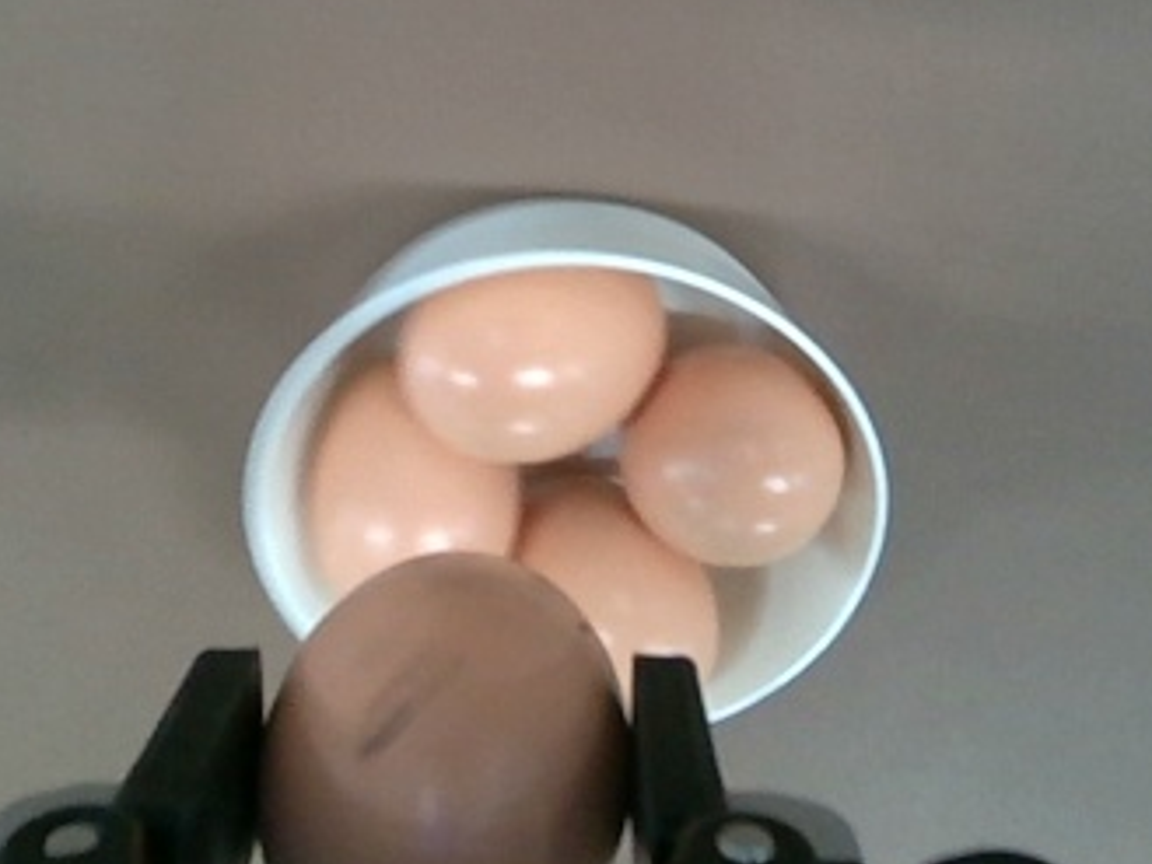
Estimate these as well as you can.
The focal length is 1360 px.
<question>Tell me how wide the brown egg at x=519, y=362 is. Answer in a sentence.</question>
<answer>Side to side, the width of the brown egg at x=519, y=362 is about 4.6 cm.</answer>
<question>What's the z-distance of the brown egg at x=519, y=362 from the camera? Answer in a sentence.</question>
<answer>Seen from the camera, the brown egg at x=519, y=362 lies at a depth of 23.4 cm.</answer>
